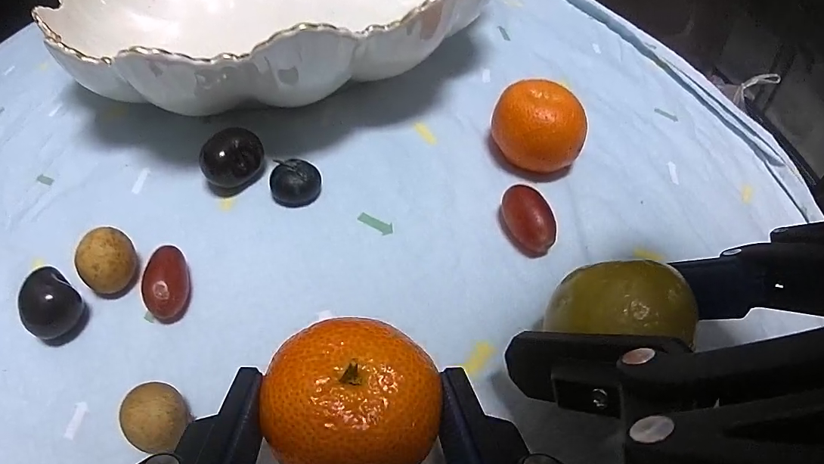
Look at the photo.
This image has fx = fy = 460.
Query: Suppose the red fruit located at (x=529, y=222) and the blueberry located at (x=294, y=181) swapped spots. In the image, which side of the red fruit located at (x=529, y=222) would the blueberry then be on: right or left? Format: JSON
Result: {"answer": "right"}
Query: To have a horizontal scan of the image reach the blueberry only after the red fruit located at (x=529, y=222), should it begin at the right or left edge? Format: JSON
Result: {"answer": "right"}
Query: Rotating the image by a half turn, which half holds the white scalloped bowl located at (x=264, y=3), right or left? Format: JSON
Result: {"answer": "right"}
